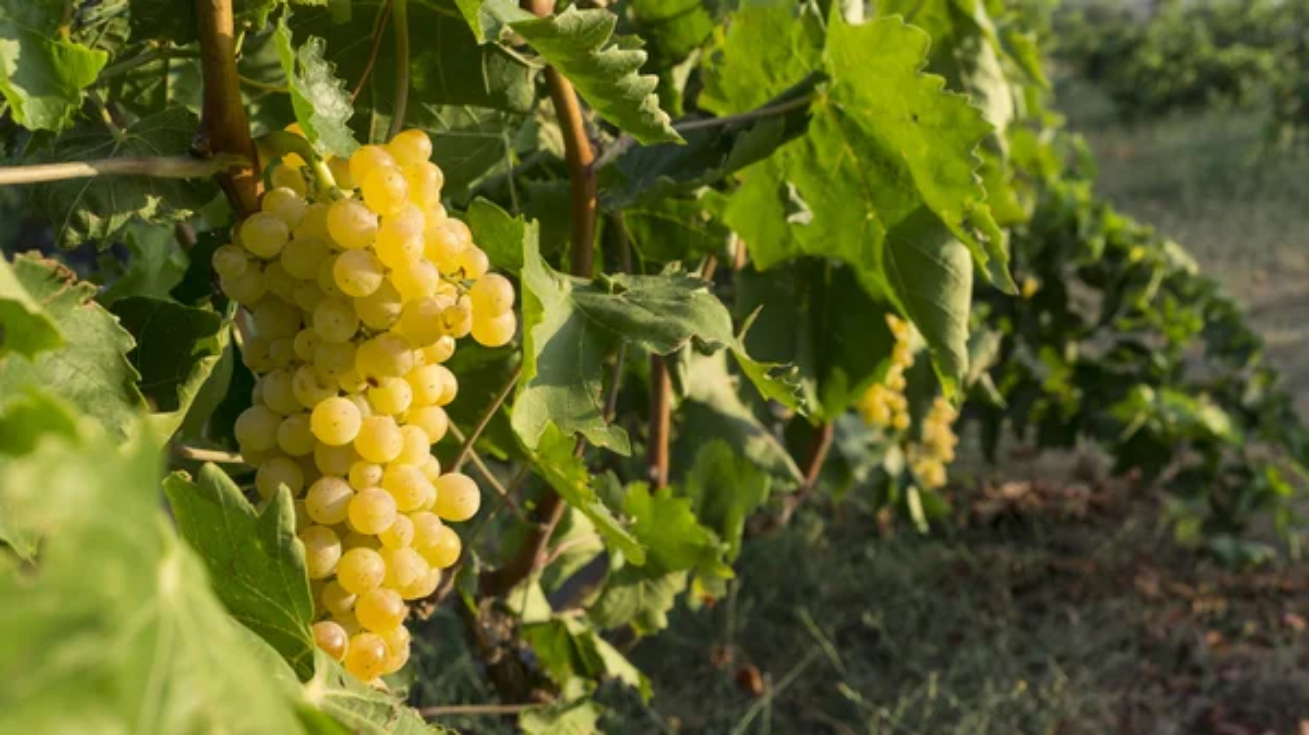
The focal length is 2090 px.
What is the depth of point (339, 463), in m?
0.718
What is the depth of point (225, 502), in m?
0.658
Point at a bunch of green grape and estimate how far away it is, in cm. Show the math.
Position in the image: (363, 380)
Endpoints: (358, 149), (371, 677)
Size in the image = sqrt((371 - 358)^2 + (677 - 149)^2) = 528 px
Physical size ≈ 18.0 cm
Depth = focal length * physical size / size in the image = 2090 * 18.0 / 528 = 71.2 cm
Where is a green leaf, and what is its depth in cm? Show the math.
Position in the image: (249, 559)
Endpoints: (184, 474), (313, 672)
Size in the image = sqrt((313 - 184)^2 + (672 - 474)^2) = 236 px
Physical size ≈ 7.5 cm
Depth = focal length * physical size / size in the image = 2090 * 7.5 / 236 = 66.4 cm
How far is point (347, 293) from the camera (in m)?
0.688
